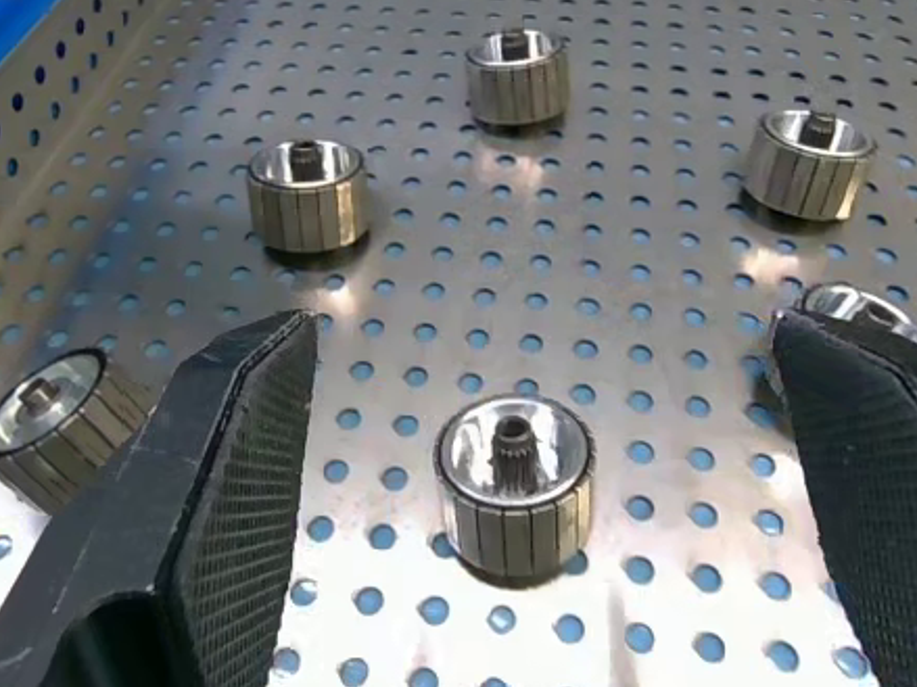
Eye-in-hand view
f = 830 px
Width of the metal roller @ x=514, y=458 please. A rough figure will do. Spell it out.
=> Thirty-two millimetres.
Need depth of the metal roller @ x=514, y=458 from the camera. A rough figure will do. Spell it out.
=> One hundred eighty millimetres.
